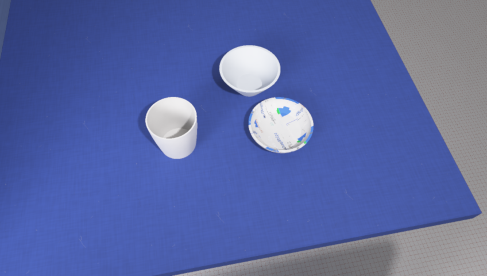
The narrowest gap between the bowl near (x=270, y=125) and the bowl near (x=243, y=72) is 0.015 meters.
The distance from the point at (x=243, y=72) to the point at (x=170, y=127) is 0.169 meters.
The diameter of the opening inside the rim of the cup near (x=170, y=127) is 0.071 meters.
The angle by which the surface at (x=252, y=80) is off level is 0 degrees.
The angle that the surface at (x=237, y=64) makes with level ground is 60 degrees.
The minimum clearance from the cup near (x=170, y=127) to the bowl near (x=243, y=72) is 0.080 meters.
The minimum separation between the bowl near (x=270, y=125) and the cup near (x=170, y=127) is 0.083 meters.
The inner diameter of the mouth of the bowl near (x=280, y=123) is 0.098 meters.
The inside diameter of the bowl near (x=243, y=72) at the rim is 0.096 meters.
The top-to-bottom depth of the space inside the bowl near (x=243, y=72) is 0.043 meters.
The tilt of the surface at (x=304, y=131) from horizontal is 48 degrees.
